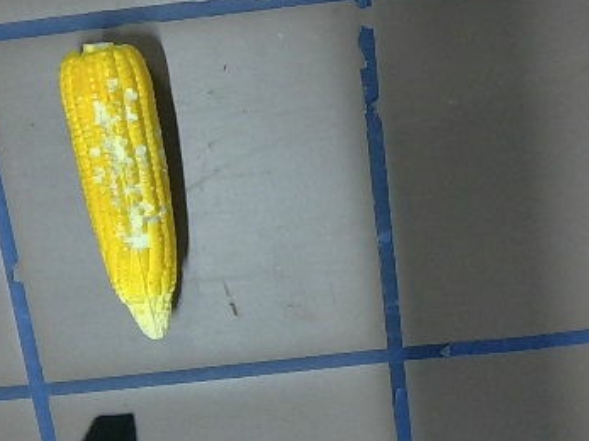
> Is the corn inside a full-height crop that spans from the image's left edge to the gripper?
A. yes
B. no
A
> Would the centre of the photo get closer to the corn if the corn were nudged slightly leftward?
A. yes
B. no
B
